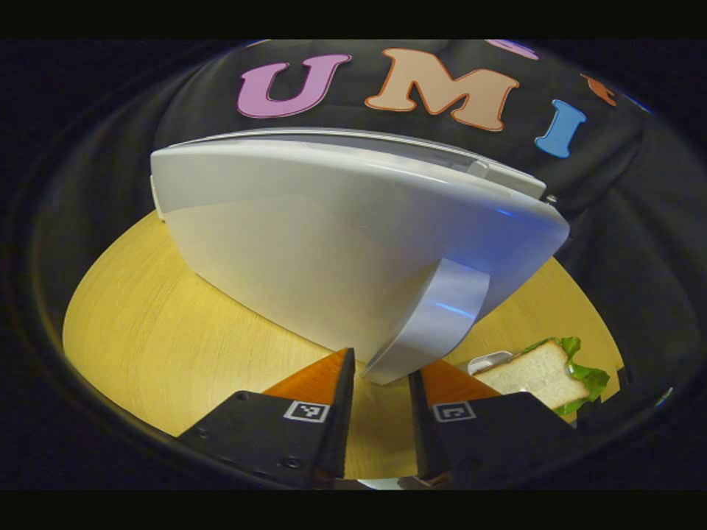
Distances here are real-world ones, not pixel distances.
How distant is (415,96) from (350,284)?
0.545 meters

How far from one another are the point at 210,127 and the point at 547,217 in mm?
768

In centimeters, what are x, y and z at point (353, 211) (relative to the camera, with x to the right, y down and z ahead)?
(0.0, -2.6, 9.7)

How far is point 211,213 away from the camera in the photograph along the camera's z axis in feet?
0.506

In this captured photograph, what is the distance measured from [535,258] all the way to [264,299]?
0.218 metres

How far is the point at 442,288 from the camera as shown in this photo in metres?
0.087

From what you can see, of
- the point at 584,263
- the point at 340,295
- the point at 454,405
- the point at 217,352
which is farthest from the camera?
the point at 584,263

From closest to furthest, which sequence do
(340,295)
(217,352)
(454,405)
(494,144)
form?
1. (454,405)
2. (340,295)
3. (217,352)
4. (494,144)

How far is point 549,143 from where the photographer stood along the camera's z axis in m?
0.387

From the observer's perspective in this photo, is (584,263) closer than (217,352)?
No

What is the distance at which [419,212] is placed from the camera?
8.5 centimetres

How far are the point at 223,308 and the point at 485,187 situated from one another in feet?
1.038

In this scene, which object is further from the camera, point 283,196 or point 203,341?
point 203,341

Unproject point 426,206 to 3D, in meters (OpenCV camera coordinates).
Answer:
(0.026, -0.025, 0.082)

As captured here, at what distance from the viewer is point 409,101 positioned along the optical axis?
0.409 meters

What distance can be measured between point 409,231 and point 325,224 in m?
0.041

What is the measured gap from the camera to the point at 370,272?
0.121 m

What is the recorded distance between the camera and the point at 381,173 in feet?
0.266

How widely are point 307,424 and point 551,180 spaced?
2.582 ft

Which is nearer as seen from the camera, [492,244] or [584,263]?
[492,244]

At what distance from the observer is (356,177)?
0.086m

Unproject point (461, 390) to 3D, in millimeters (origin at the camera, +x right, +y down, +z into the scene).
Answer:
(48, 66, 86)

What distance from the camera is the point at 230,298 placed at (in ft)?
0.950
